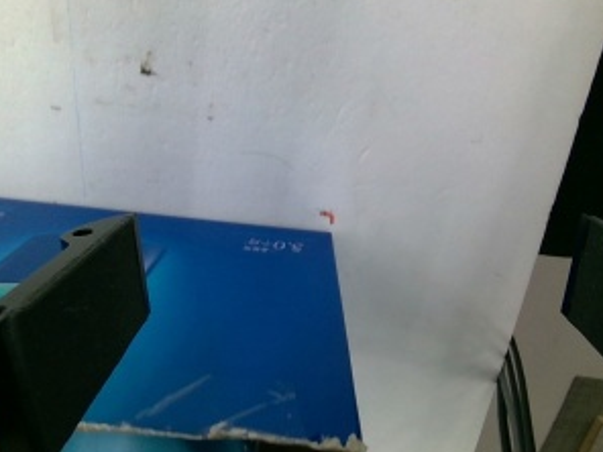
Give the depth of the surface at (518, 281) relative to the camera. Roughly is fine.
I'd say 30 centimetres.
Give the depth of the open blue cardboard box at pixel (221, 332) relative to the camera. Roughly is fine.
I'd say 18 centimetres.
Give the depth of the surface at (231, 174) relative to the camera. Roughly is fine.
I'd say 27 centimetres.
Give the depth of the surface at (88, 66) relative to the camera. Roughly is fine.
I'd say 25 centimetres.
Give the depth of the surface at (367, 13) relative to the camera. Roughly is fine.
I'd say 24 centimetres.
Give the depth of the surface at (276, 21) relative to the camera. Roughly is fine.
I'd say 24 centimetres.
